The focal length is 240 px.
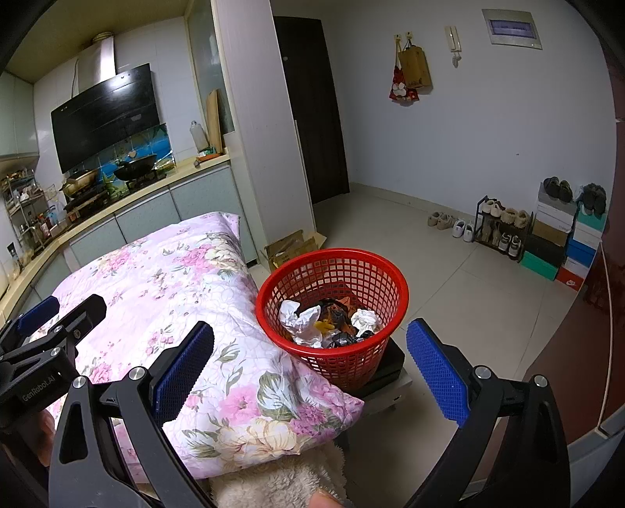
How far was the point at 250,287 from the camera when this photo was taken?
367mm

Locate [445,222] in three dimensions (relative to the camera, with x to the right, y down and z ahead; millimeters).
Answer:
(1018, -257, 1594)

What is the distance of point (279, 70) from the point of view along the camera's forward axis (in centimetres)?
94.3

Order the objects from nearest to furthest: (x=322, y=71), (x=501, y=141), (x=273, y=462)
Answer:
(x=273, y=462) → (x=501, y=141) → (x=322, y=71)

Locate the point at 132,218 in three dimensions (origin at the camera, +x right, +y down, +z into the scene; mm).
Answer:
(-985, -211, 1053)

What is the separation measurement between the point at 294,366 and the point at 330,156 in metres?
2.40

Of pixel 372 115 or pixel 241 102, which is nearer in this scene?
pixel 241 102

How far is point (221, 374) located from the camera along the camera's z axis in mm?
213

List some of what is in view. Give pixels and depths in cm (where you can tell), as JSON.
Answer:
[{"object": "cardboard box", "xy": [293, 246], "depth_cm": 128.4}, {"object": "fluffy cream cloth", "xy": [274, 481]}, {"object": "red mesh basket", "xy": [363, 364]}, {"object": "pink floral quilt", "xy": [168, 281], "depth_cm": 37.6}]

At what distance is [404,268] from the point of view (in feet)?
4.43

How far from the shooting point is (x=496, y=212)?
1188mm

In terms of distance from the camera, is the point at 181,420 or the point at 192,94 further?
the point at 192,94

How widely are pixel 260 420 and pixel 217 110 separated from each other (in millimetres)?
1422

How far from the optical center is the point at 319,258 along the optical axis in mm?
404

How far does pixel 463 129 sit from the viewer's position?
128.4 cm

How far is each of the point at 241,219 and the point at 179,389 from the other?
1.47 metres

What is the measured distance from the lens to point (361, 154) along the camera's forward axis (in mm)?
2280

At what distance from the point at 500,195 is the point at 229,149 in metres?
1.81
